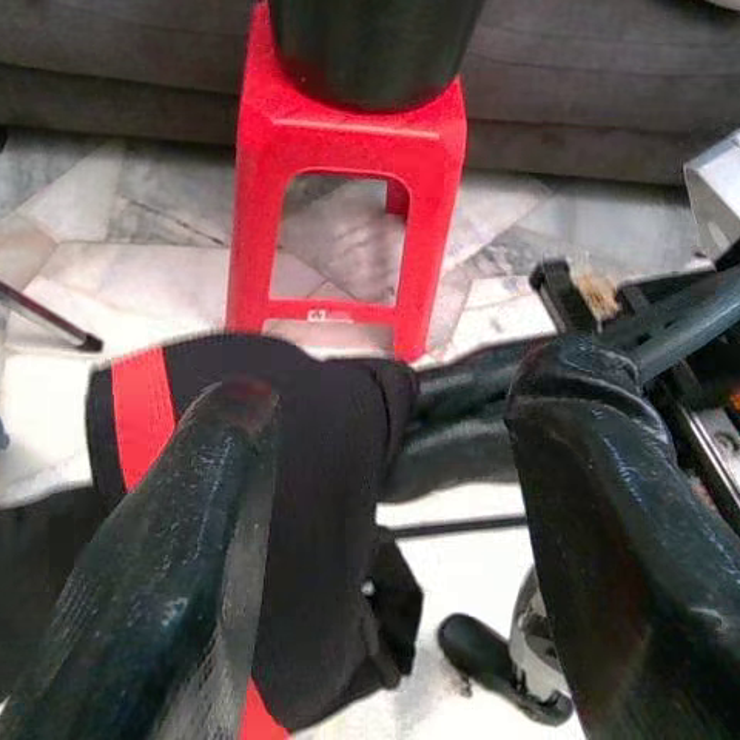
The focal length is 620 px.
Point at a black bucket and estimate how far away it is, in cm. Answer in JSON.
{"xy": [370, 54], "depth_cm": 62.5}
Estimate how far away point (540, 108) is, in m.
0.957
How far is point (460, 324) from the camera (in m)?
1.055
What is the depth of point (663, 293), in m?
0.157
